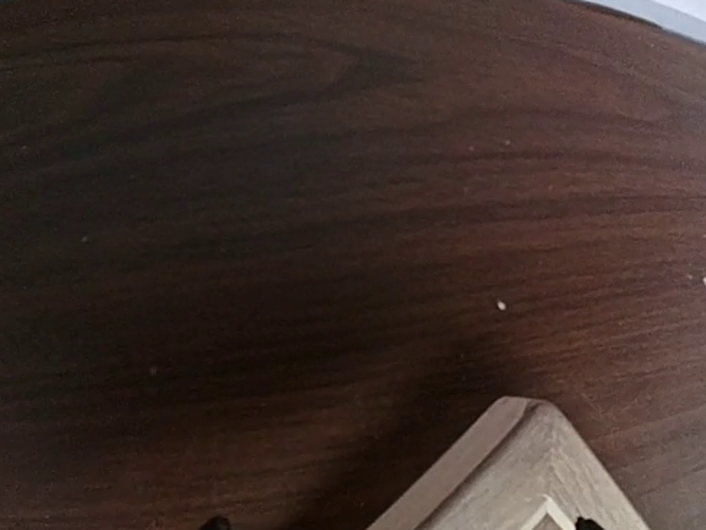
<question>From the viewpoint of this shot, is the spot at (539, 38) under 0.09 m away?</question>
<answer>No.</answer>
<question>What depth does the camera see the spot at (247, 211) at?</question>
<answer>0.137 m.</answer>
<question>Which would the camera see as farther away: the spot at (559, 510) or the spot at (347, 68)?</question>
<answer>The spot at (347, 68).</answer>
<question>Find the depth of the spot at (537, 267).</question>
<answer>0.155 m.</answer>
<question>What's the depth to the spot at (441, 18)?</question>
<answer>0.164 m.</answer>
